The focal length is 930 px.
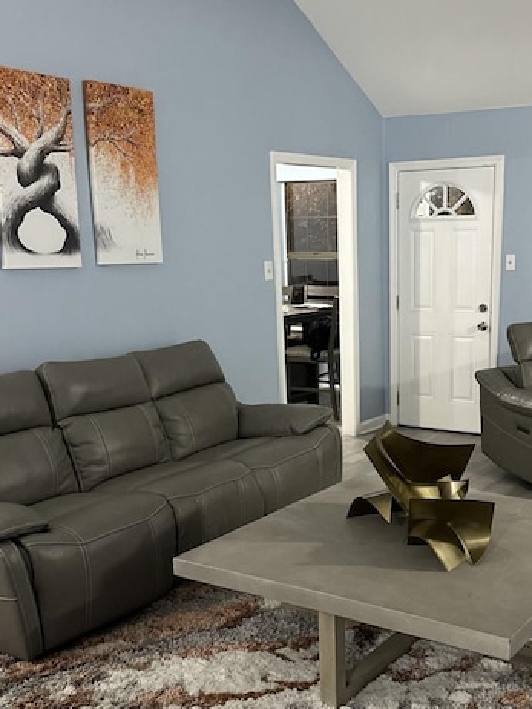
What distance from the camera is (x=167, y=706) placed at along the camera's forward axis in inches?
115

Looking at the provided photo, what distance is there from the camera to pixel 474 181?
6.66 meters

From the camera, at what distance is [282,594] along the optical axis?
275 centimetres

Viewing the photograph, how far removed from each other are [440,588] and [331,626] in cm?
39

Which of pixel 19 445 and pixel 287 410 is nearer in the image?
pixel 19 445

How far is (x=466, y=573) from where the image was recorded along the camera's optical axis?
8.95ft

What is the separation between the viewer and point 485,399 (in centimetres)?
570

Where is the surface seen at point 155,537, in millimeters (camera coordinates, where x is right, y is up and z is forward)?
(-426, -715, 3631)

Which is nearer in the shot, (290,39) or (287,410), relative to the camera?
(287,410)

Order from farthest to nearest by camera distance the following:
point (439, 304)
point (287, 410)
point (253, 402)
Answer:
point (439, 304) → point (253, 402) → point (287, 410)

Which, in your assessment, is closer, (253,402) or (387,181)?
(253,402)

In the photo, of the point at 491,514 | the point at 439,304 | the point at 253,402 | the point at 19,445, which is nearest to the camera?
the point at 491,514

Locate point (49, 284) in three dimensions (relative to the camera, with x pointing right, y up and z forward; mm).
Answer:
(-1007, 320, 4519)

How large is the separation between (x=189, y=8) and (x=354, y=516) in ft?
10.4

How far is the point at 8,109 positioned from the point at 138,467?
1667 millimetres

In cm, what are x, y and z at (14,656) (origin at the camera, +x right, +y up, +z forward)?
(-89, -107, 332)

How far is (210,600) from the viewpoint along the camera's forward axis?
3786mm

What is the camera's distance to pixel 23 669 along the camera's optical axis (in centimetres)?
325

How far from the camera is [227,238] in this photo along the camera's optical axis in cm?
555

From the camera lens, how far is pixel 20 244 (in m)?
4.33

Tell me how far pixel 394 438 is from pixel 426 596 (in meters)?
0.76

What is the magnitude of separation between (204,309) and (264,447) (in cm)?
115

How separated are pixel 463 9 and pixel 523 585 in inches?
159
